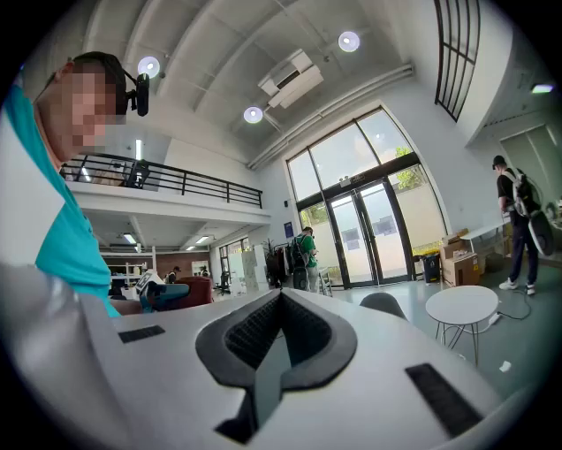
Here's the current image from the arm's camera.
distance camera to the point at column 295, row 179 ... 4280 millimeters
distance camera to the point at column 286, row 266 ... 3209 millimeters
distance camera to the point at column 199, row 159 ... 3282 millimeters
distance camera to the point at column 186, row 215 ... 2561 millimeters
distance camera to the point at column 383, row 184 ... 2546 millimeters
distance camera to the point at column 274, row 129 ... 4268 millimeters
